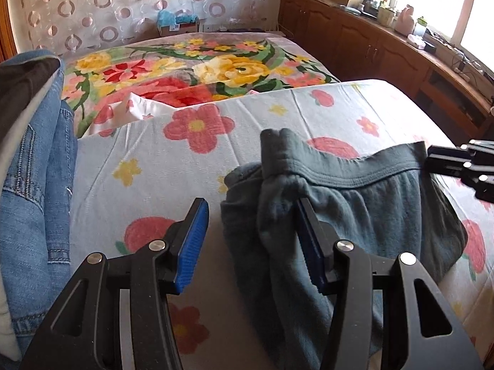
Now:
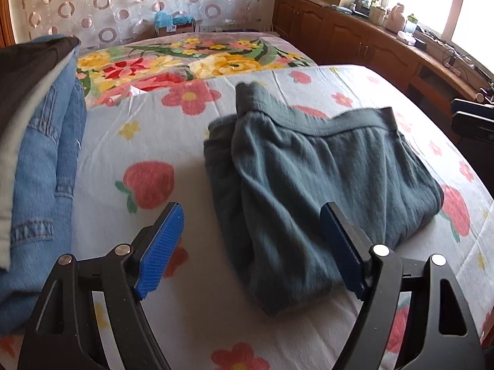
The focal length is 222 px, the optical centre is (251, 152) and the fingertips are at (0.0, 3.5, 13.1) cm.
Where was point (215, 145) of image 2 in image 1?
[237, 211]
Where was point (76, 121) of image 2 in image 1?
[63, 162]
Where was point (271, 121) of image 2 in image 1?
[306, 182]
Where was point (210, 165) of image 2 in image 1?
[230, 236]
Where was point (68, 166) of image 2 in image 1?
[59, 225]
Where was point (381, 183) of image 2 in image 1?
[417, 243]
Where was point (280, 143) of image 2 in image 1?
[316, 206]
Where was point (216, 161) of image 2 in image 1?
[239, 233]
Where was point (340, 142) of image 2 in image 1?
[376, 194]
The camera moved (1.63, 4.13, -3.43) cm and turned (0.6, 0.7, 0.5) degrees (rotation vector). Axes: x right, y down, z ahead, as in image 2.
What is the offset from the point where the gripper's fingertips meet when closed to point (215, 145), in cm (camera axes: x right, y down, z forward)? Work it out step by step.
In image 1: (237, 211)
Lens distortion: small
Without the rotation = (237, 211) rotated by (-0.6, -0.7, -0.5) degrees = (235, 214)
Parallax in y = 214 − 145 = 69 px
Pixels from centre = 214 − 152 = 62 px
Depth = (focal length × move down − pixels from centre × move ahead) / parallax = (222 × 4.13 − 62 × (-3.43)) / 69 = (916.86 − (-212.66)) / 69 = 1129.52 / 69 = 16.4 cm
Right of the camera = (x − centre x) × depth / focal length = (215 − 251) × 16.4 / 222 = -2.7 cm
Down from the camera = (y − centre y) × depth / focal length = (145 − 152) × 16.4 / 222 = -0.5 cm
Offset = (right, down, depth) − fingertips = (-2.7, -0.5, 16.4) − (0.0, 3.5, 13.1) = (-2.7, -4.0, 3.3) cm
Is that point where the fingertips would close? no
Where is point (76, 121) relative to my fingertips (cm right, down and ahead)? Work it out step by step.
In image 1: (63, 162)
Lens distortion: too large to triangulate
Depth ≈ 16.9 cm
Right of the camera ≈ -17.5 cm
Down from the camera ≈ -3.0 cm
Offset = (right, down, depth) − fingertips = (-17.5, -3.0, 16.9) − (0.0, 3.5, 13.1) = (-17.5, -6.5, 3.8) cm
Is that point where the fingertips would close? no
